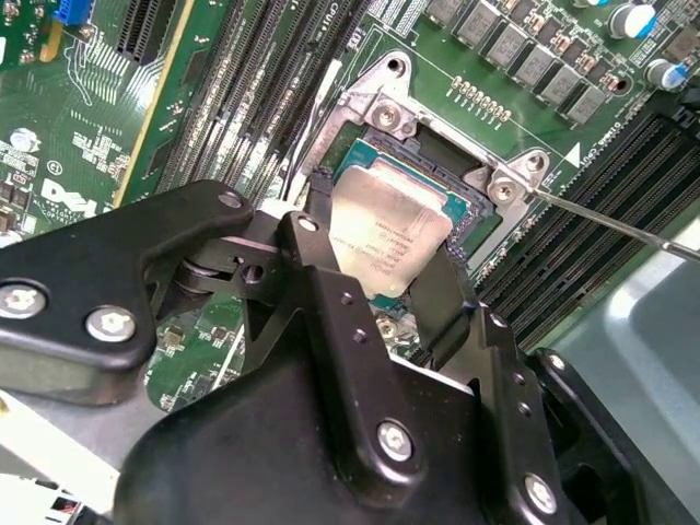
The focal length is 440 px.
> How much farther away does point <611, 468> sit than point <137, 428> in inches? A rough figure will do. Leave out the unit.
1
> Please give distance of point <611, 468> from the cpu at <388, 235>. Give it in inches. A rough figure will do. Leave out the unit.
3
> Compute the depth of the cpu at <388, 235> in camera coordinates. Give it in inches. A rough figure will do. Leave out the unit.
6
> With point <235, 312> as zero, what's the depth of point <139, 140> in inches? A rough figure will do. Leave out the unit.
-3
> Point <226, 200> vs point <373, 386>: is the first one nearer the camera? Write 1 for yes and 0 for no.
0
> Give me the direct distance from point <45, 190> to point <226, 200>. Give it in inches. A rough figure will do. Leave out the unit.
4
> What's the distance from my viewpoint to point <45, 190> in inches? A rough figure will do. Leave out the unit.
6
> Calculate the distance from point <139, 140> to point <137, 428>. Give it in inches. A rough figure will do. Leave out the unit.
3
